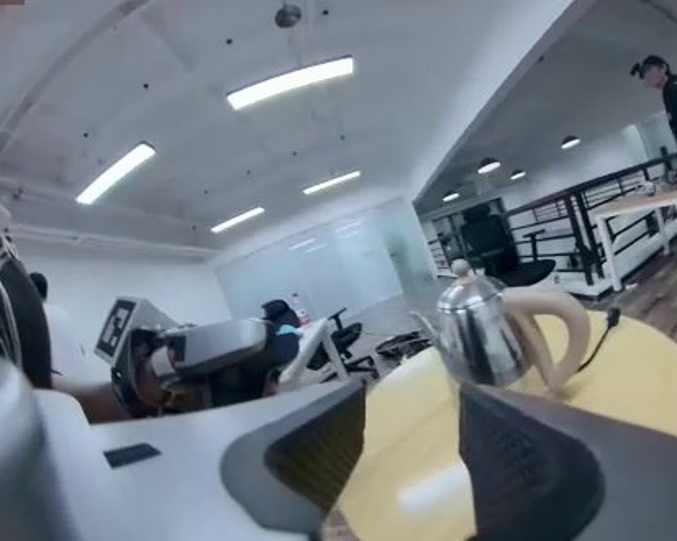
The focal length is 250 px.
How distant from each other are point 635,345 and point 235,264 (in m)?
6.721

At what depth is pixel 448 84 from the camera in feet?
8.010

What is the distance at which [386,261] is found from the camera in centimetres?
573.0

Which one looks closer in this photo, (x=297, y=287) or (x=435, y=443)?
(x=435, y=443)

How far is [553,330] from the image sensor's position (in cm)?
38.8

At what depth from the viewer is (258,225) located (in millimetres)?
6073

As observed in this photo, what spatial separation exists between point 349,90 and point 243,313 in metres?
5.327

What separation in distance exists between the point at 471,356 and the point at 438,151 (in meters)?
4.058

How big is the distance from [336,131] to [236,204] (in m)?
2.913

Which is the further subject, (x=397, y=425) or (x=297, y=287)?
(x=297, y=287)

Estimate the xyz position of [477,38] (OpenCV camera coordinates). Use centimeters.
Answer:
(117.0, -229.0, 157.7)

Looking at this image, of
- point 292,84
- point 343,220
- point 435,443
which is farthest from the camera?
point 343,220

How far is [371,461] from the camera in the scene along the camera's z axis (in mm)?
340

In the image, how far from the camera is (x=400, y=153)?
17.412ft

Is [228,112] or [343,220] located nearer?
[228,112]

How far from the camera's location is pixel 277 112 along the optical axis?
11.772 feet

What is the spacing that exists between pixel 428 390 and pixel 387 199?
5.634 m

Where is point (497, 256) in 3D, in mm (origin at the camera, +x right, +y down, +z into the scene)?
(1312, -112, 1774)

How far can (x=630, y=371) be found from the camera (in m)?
0.178

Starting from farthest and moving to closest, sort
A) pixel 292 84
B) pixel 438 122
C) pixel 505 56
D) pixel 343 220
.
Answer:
1. pixel 343 220
2. pixel 438 122
3. pixel 292 84
4. pixel 505 56

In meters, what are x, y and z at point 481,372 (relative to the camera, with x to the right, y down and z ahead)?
(0.164, 0.128, 0.252)

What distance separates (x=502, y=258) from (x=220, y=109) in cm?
401.5

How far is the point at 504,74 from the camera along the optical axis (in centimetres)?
149.3
